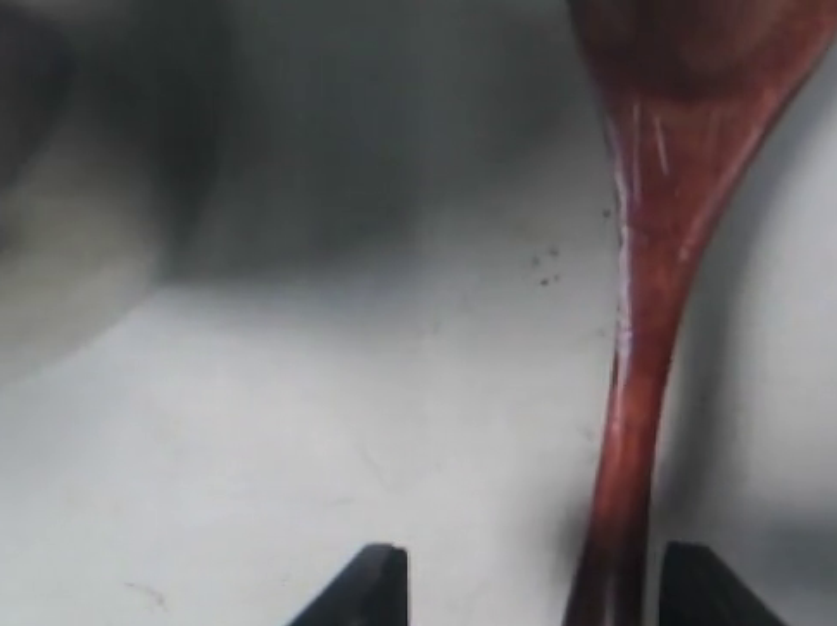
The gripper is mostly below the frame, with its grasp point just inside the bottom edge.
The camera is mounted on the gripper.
sideways move to the reddish-brown spoon seen at <694, 76> (centimetres; use signs: + is left) = -2.0
the reddish-brown spoon seen at <694, 76> height off gripper centerline, wrist view (centimetres; use signs: + is down) = -7.0
